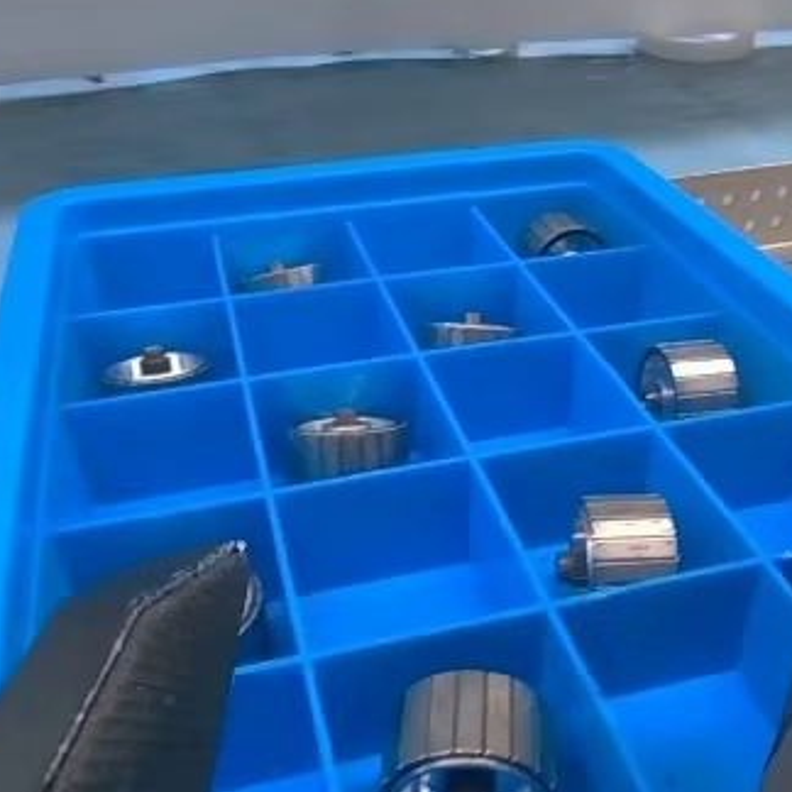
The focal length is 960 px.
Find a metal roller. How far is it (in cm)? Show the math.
Position in the image: (473, 771)
Edges: (389, 763), (553, 763)
Span in the image = 553 - 389 = 164 px
Actual span ≈ 3.1 cm
Distance = focal length * actual span / span in the image = 960 * 3.1 / 164 = 18.1 cm
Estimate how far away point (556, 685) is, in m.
0.205
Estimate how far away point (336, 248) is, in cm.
37.1
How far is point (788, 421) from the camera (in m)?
0.272
